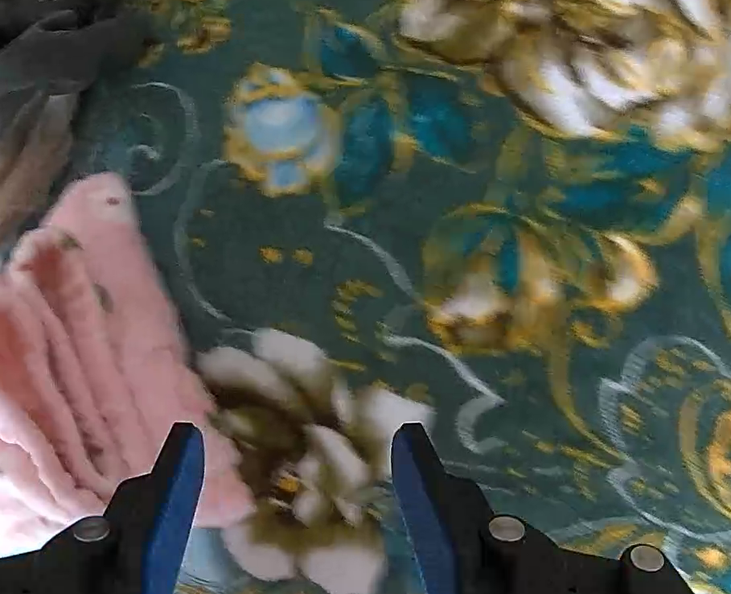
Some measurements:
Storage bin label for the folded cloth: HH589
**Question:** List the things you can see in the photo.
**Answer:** There is a floral-patterned fabric, a folded pink cloth, a dark grey cloth and two gripper fingers.

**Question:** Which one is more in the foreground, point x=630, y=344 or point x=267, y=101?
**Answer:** point x=630, y=344

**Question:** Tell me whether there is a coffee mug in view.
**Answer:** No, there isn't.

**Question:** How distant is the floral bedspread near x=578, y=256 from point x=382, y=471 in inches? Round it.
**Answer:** 5

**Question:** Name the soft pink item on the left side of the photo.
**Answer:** A folded pink cloth.

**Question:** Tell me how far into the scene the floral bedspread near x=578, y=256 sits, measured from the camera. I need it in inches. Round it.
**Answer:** 8

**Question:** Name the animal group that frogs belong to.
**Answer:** Frogs are amphibians.

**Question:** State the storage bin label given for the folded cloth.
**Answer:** The storage bin label for the folded cloth is HH589.

